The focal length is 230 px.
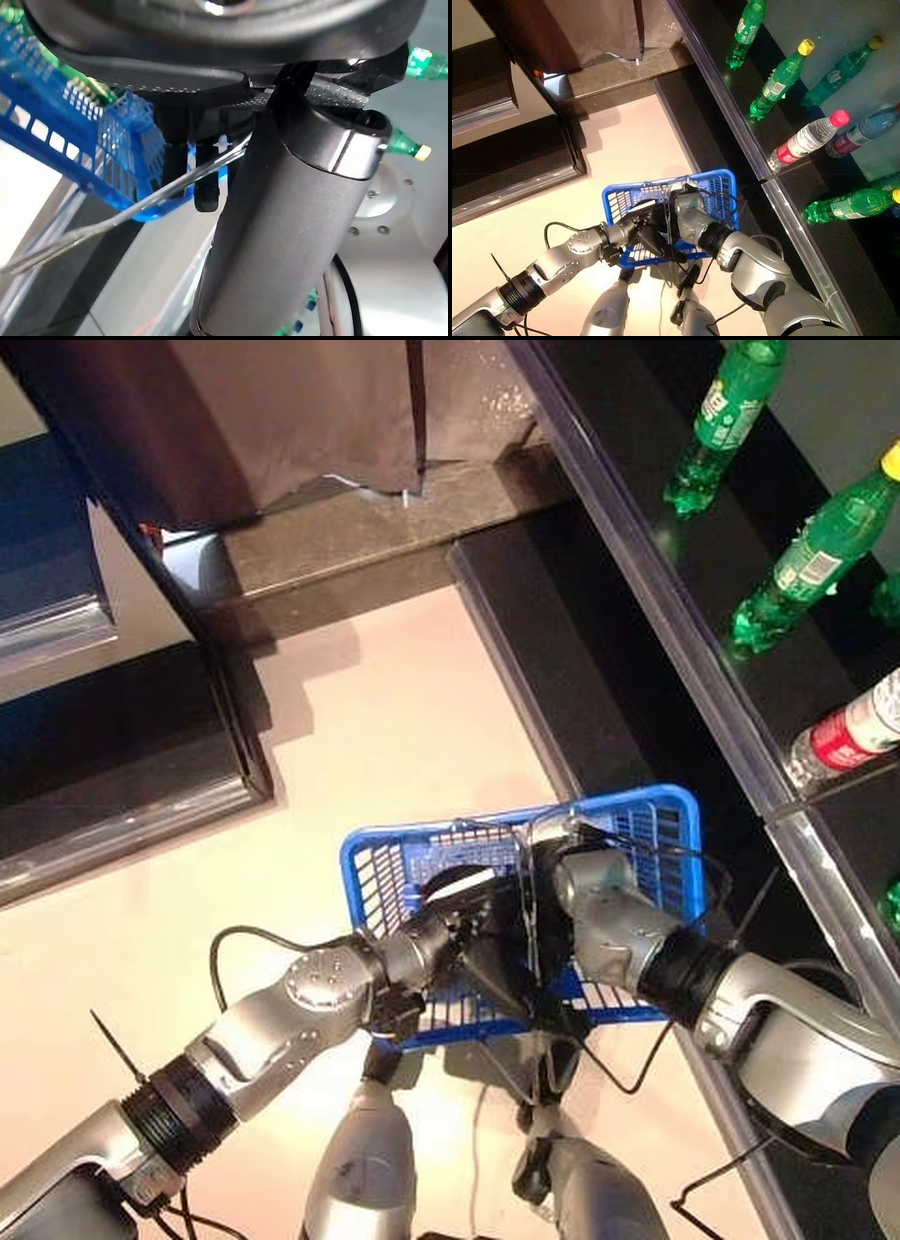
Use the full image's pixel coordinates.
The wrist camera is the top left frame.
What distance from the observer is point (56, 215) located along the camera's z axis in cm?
72.1

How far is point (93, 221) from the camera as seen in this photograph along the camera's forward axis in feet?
2.466

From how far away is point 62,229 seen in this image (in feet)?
2.263

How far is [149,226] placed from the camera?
0.919 meters

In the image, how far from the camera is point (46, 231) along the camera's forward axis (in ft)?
2.347

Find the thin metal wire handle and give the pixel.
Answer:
(126, 214)
